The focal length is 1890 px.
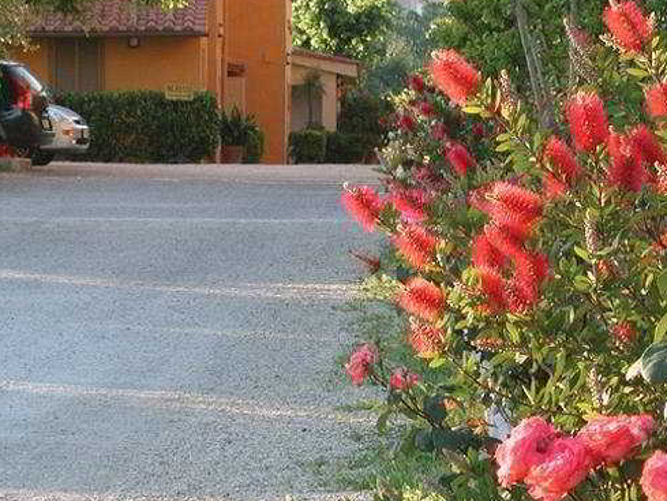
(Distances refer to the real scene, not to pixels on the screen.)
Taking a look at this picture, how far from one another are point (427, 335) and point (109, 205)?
16.1 metres

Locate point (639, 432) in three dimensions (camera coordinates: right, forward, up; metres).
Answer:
(0.51, 3.21, -0.31)

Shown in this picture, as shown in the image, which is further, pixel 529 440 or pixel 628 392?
pixel 628 392

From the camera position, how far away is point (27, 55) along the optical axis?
42545 millimetres

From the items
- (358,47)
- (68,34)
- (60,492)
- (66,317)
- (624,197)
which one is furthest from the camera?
(358,47)

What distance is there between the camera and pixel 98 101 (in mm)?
37835

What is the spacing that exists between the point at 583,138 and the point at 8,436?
4.24 m

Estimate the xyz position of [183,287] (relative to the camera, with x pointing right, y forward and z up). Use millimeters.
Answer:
(-1020, 12810, -251)

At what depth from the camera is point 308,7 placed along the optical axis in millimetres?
62497

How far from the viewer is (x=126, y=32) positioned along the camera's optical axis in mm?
41458

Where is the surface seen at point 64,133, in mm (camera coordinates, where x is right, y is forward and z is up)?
(-4430, 30942, 1933)

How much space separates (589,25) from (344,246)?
5888 millimetres

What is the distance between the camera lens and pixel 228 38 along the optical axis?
5038 cm

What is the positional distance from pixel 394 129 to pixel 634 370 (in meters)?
10.4

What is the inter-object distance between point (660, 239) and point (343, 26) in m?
58.3

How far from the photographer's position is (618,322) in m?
3.92

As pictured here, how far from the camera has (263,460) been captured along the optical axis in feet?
23.5

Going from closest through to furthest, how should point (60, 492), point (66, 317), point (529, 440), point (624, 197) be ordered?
1. point (529, 440)
2. point (624, 197)
3. point (60, 492)
4. point (66, 317)

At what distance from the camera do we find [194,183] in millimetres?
25235

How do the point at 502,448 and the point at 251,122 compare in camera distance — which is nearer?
the point at 502,448

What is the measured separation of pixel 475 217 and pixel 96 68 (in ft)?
125

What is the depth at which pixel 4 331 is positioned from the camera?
10590mm
